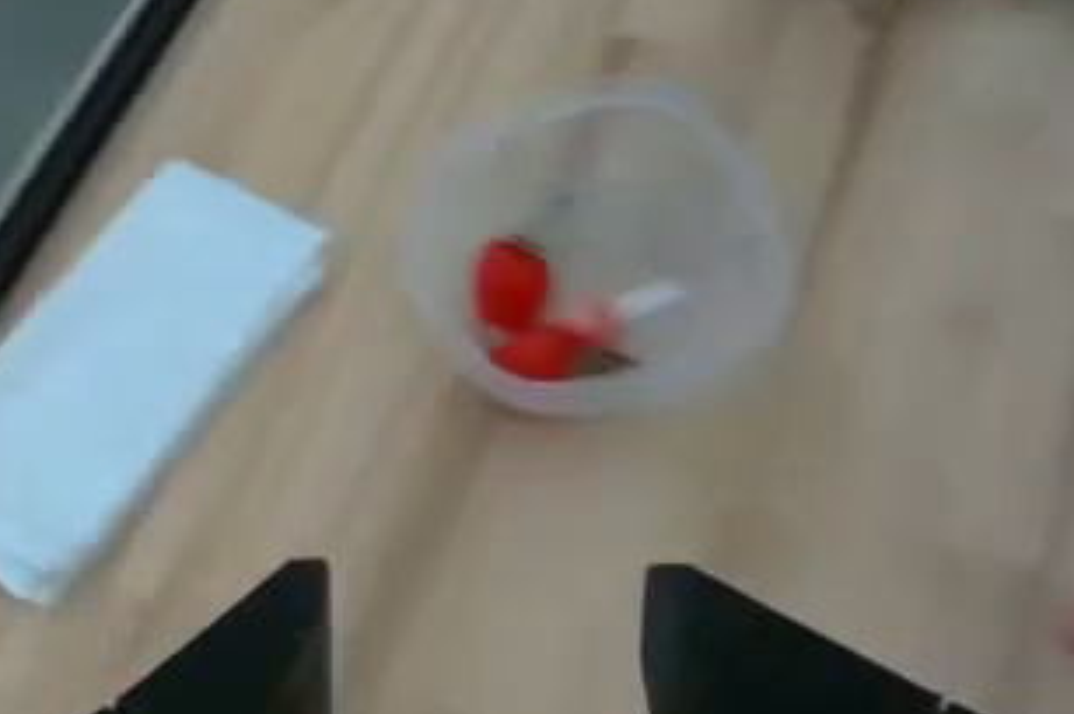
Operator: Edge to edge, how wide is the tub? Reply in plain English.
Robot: I'd put it at 19.0 centimetres.
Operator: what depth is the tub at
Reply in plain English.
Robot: I'd estimate 58.5 centimetres.
